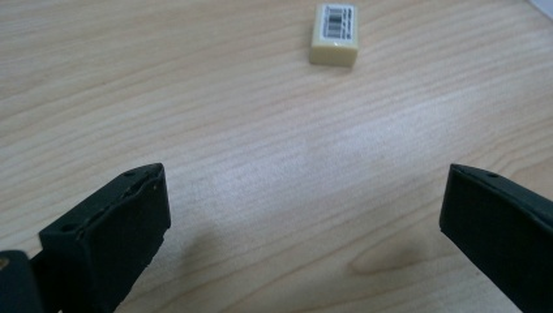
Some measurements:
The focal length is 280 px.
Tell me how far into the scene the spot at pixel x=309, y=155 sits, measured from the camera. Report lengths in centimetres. 12.2 centimeters
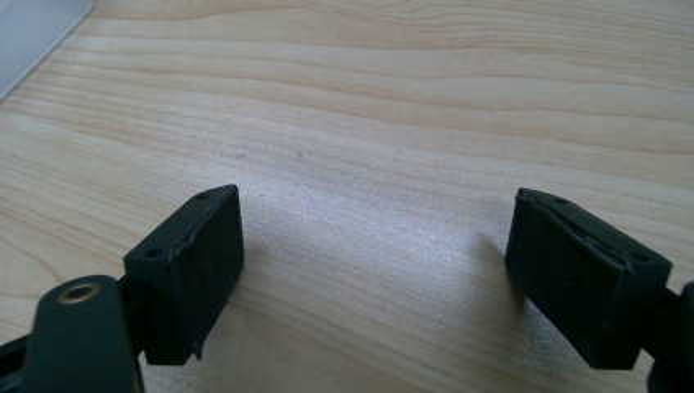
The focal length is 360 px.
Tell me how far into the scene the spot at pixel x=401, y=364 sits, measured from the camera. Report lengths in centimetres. 9.1 centimeters
